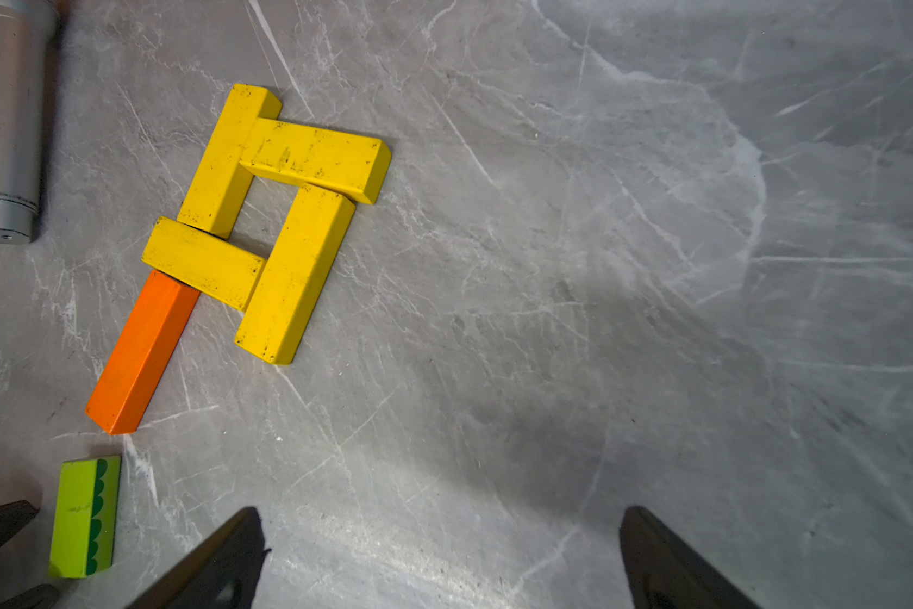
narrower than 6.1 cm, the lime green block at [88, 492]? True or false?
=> true
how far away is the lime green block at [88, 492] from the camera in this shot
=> 20.8 cm
